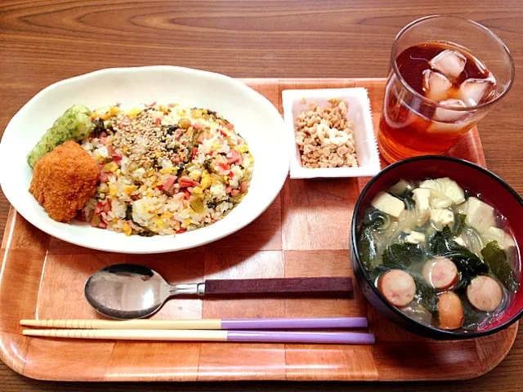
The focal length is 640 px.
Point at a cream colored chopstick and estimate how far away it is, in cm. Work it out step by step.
Location: (203, 336)
Endpoints: (22, 331), (373, 339)
Apparent size = √((373 - 22)² + (339 - 331)²) = 351 px
Actual size ≈ 21.4 cm
Distance from the camera = focal length · actual size / apparent size = 640 · 21.4 / 351 = 39.0 cm
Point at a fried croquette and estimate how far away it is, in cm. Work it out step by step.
Location: (64, 180)
Endpoints: (51, 217), (78, 144)
Apparent size = √((78 - 51)² + (217 - 144)²) = 78 px
Actual size ≈ 5.1 cm
Distance from the camera = focal length · actual size / apparent size = 640 · 5.1 / 78 = 41.8 cm
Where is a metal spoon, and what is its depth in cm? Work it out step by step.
Location: (155, 291)
Endpoints: (84, 291), (351, 286)
Apparent size = √((351 - 84)² + (291 - 286)²) = 267 px
Actual size ≈ 16.9 cm
Distance from the camera = focal length · actual size / apparent size = 640 · 16.9 / 267 = 40.5 cm
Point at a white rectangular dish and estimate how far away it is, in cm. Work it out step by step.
Location: (358, 127)
Endpoints: (284, 90), (380, 169)
Apparent size = √((380 - 284)² + (169 - 90)²) = 124 px
Actual size ≈ 8.9 cm
Distance from the camera = focal length · actual size / apparent size = 640 · 8.9 / 124 = 45.9 cm
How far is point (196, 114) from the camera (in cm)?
46.7
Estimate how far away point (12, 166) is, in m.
0.435
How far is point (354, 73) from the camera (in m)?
0.525
